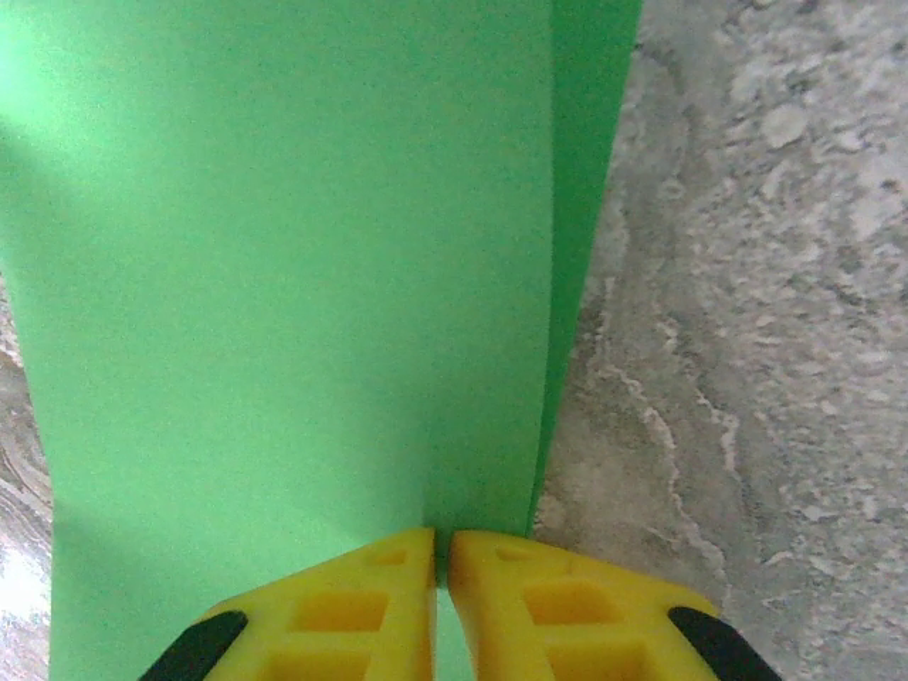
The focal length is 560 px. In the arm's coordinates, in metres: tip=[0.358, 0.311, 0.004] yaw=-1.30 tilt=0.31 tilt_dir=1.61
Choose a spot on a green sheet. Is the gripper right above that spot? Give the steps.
Green sheet: pixel (298, 226)
Where the gripper would land: (462, 551)
Offset right in the picture ≈ -0.020 m
Offset up in the picture ≈ 0.054 m
Picture right, in the arm's axes = (cos(yaw), sin(yaw)) = (cos(-1.30), sin(-1.30)) = (0.267, -0.964)
Picture up, in the arm's axes = (-sin(yaw), cos(yaw)) = (0.964, 0.267)
Move = offset right × picture right + offset up × picture up = -0.020 × (0.267, -0.964) + 0.054 × (0.964, 0.267) = (0.047, 0.034) m
Goal = tip + move = (0.358, 0.311) + (0.047, 0.034) = (0.405, 0.345) m
Distance to move = √(0.047² + 0.034²) = 0.058 m
Lined up (within 0.02 m)? 0.058 ≥ 0.02, so no
